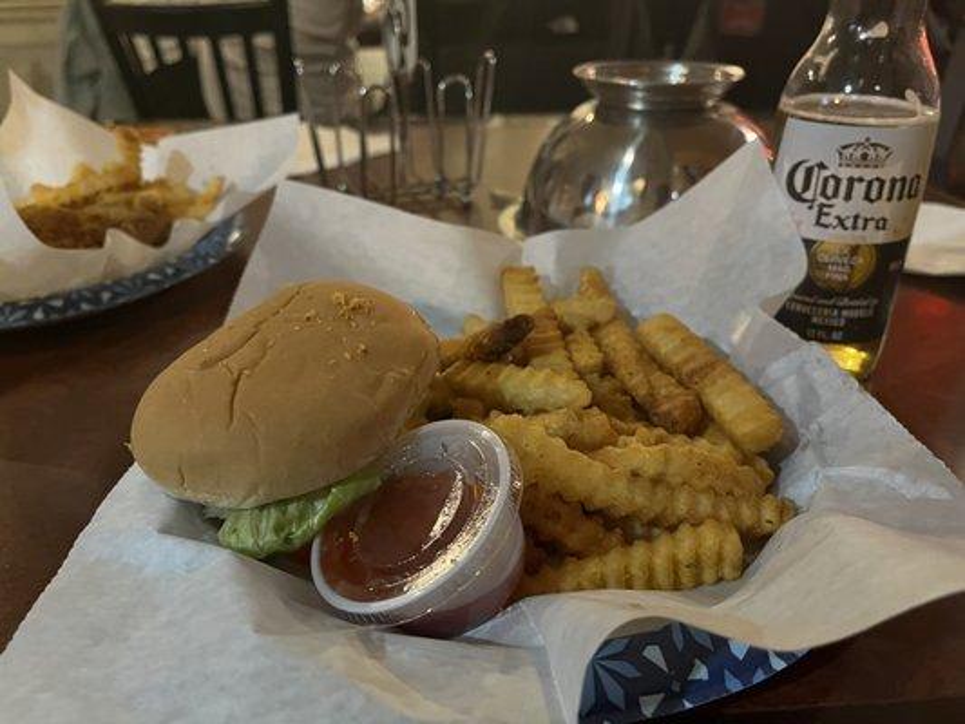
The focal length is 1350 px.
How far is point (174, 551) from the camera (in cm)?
40.2
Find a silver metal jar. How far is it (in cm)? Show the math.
Location: (634, 143)
Opposite edges: (518, 219), (743, 75)
Size in pixels = √((743 - 518)² + (219 - 75)²) = 267 px
True size ≈ 12.1 cm
Depth = focal length · true size / size in pixels = 1350 · 12.1 / 267 = 61.2 cm
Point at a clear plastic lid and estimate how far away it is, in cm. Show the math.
Location: (428, 534)
Opposite edges: (350, 619), (507, 447)
Size in pixels = √((507 - 350)² + (619 - 447)²) = 233 px
True size ≈ 7.0 cm
Depth = focal length · true size / size in pixels = 1350 · 7.0 / 233 = 40.6 cm
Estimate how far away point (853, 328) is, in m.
0.508
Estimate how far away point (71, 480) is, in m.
0.468
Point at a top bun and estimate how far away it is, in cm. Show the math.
Location: (286, 397)
Opposite edges: (142, 466), (428, 328)
Size in pixels = √((428 - 142)² + (466 - 328)²) = 318 px
True size ≈ 9.9 cm
Depth = focal length · true size / size in pixels = 1350 · 9.9 / 318 = 42.0 cm
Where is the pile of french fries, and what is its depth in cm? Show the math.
Location: (616, 440)
Opposite edges: (468, 317), (743, 556)
Size in pixels = √((743 - 468)² + (556 - 317)²) = 364 px
True size ≈ 12.0 cm
Depth = focal length · true size / size in pixels = 1350 · 12.0 / 364 = 44.5 cm
